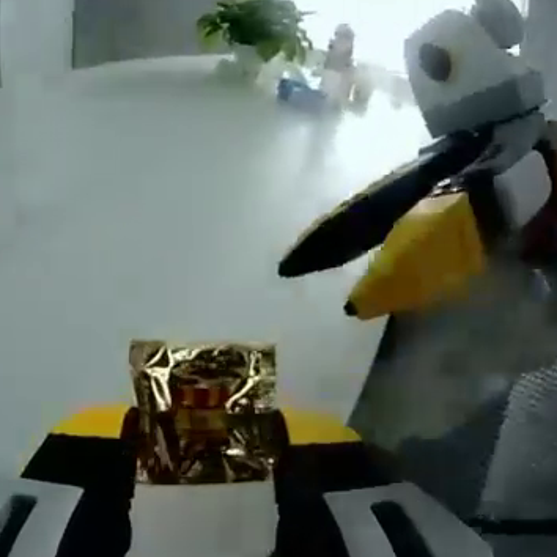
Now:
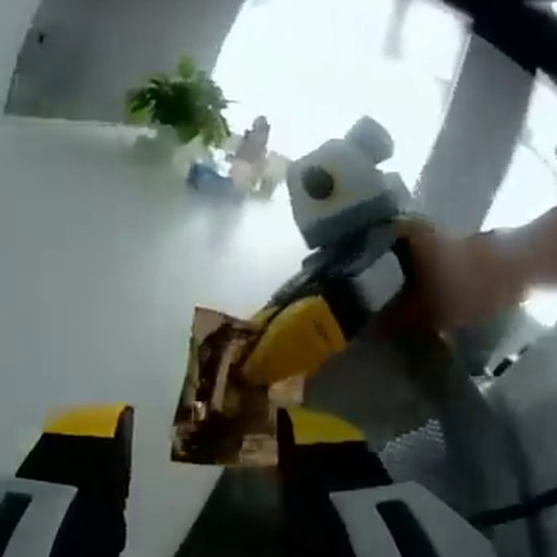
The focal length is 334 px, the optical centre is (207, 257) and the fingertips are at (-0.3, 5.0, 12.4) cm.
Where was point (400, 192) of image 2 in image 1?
[537, 78]
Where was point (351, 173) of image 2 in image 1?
[475, 51]
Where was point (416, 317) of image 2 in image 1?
out of view
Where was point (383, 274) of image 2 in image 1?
[529, 176]
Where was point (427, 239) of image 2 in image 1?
out of view
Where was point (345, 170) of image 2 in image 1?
[468, 47]
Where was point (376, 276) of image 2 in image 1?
[522, 177]
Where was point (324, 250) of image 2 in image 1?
[448, 140]
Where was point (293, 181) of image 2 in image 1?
[409, 62]
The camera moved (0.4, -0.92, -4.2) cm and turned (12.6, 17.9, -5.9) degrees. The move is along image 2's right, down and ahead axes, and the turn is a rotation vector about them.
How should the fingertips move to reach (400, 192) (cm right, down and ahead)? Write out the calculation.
Match in image 1: (537, 78)
Lens distortion: too large to triangulate
Depth by eye ≈ 18.7 cm
Right of the camera ≈ 12.4 cm
Down from the camera ≈ -4.2 cm
From the fingertips = (right, down, depth) - fingertips = (12.4, -4.2, 18.7) - (-0.3, 5.0, 12.4) = (12.7, -9.2, 6.3) cm
Is that point where the fingertips would close? no
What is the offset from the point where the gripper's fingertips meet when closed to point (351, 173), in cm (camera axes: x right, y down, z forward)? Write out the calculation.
Match in image 1: (475, 51)
Lens distortion: too large to triangulate
Depth by eye ≈ 18.4 cm
Right of the camera ≈ 8.7 cm
Down from the camera ≈ -5.0 cm
From the fingertips = (right, down, depth) - fingertips = (8.7, -5.0, 18.4) - (-0.3, 5.0, 12.4) = (9.0, -10.0, 6.0) cm
Is that point where the fingertips would close? no
